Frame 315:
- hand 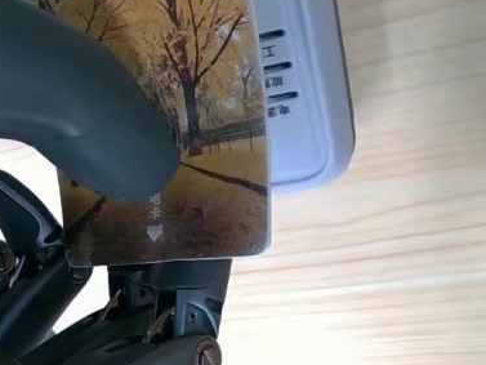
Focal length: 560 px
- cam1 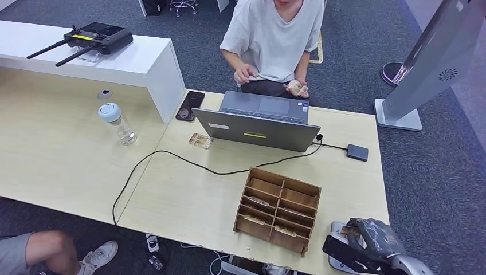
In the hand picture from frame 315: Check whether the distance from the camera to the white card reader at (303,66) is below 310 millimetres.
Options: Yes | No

Yes

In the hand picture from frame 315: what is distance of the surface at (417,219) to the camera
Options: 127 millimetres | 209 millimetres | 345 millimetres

209 millimetres

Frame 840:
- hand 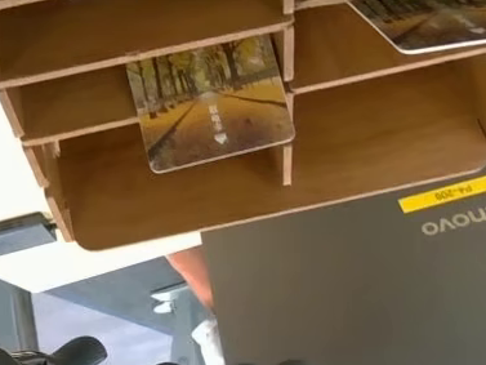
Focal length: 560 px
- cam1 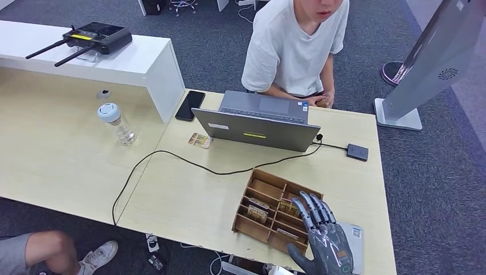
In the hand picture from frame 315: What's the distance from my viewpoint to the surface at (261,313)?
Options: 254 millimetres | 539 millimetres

254 millimetres

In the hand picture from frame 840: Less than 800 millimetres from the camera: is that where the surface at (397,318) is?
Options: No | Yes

Yes

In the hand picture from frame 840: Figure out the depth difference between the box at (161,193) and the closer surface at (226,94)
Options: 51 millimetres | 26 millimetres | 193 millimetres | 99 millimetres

51 millimetres

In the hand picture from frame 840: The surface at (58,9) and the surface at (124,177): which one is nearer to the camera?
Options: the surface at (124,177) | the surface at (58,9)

the surface at (58,9)

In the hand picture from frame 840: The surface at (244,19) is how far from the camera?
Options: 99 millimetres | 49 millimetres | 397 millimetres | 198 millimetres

198 millimetres

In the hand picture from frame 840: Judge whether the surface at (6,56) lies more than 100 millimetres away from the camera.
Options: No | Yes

Yes

